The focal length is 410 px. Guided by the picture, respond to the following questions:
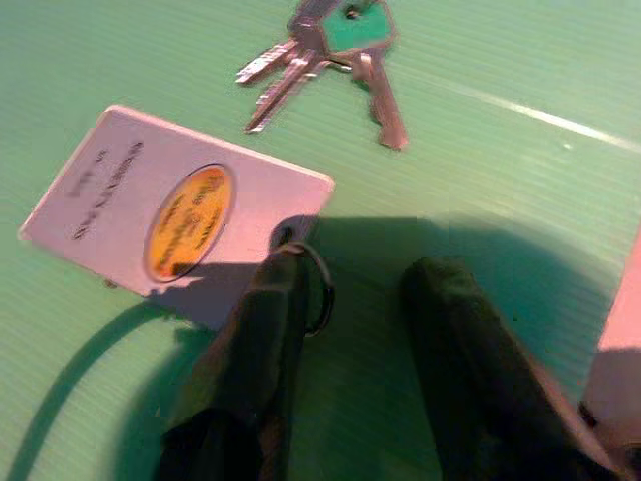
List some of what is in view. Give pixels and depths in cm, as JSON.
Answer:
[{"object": "keys", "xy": [332, 50], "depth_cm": 11.9}, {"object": "white card", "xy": [171, 216], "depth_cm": 11.8}]

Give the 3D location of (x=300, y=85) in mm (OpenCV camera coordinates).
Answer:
(-7, -47, 124)

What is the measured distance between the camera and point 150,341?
0.11 meters

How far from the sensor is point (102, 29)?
0.14m

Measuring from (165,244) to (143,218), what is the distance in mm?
11

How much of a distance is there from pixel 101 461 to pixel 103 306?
0.04 meters

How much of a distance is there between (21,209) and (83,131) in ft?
0.10

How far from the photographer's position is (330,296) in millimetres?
104

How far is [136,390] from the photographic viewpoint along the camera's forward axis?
110mm

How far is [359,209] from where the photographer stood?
11.0 centimetres

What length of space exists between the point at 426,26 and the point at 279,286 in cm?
9.1

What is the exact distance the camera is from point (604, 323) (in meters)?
0.09

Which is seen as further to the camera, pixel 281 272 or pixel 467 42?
pixel 467 42

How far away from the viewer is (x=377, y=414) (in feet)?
0.30

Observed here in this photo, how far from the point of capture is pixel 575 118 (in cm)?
10.7

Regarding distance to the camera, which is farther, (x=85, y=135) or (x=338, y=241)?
(x=85, y=135)

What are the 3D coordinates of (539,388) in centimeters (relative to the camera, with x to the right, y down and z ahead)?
(3.2, 2.2, 6.0)
